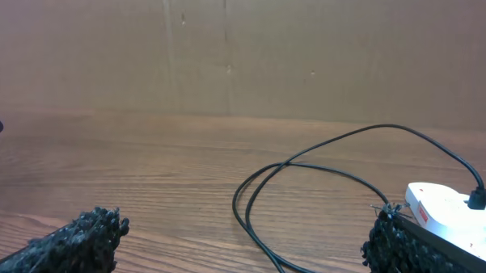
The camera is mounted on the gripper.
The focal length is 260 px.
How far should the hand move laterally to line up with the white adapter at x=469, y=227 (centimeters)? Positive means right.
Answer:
+22
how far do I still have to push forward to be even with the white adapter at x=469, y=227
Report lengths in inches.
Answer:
5
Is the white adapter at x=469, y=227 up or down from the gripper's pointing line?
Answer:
down
